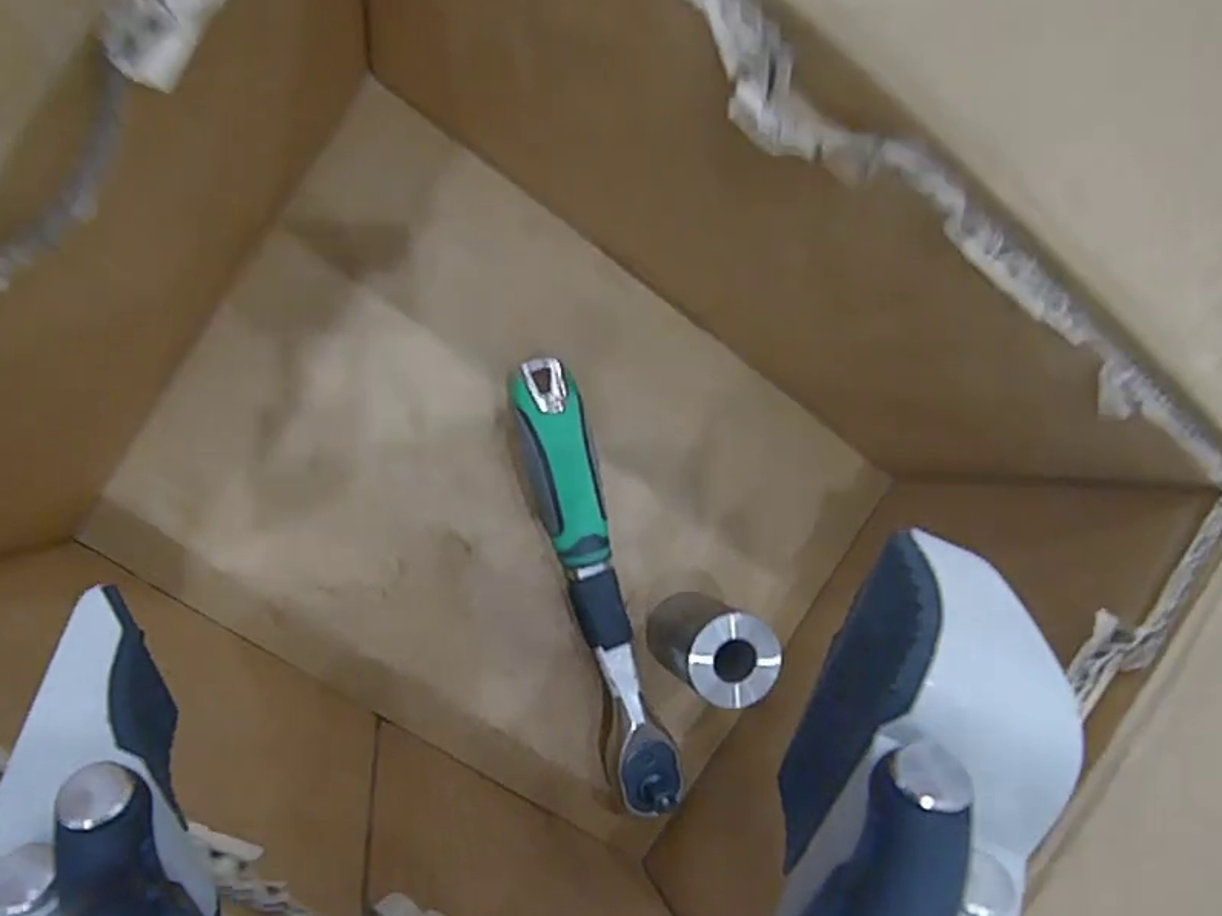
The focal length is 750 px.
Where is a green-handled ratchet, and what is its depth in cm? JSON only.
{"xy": [555, 446], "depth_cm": 29.5}
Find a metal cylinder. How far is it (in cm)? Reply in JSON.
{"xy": [706, 644], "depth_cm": 29.0}
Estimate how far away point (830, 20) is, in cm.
16.0
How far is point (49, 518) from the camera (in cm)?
25.4
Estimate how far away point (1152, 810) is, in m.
0.203
